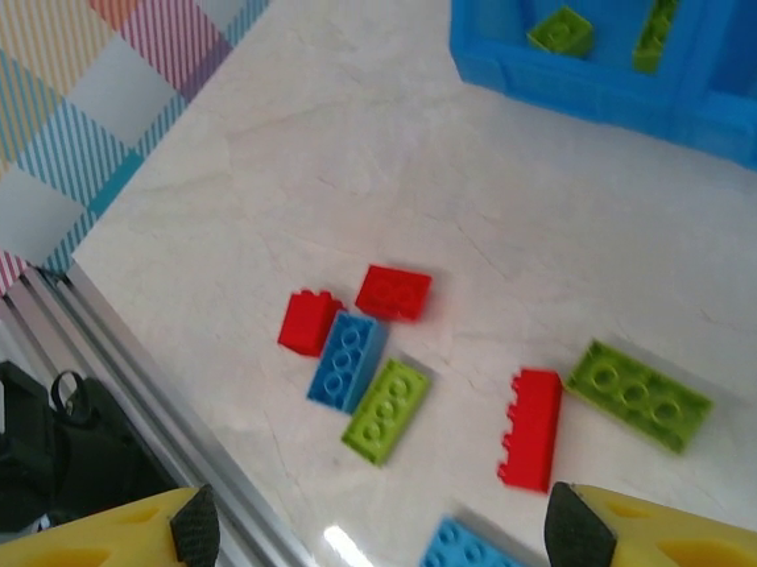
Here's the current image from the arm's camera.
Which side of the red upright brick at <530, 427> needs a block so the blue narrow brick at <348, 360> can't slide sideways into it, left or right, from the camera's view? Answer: left
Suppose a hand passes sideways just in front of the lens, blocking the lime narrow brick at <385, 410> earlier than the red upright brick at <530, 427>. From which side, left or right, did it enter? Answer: left
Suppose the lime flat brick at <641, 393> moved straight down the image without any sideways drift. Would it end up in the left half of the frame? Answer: no
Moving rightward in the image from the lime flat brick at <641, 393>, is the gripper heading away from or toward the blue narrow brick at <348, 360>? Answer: away from
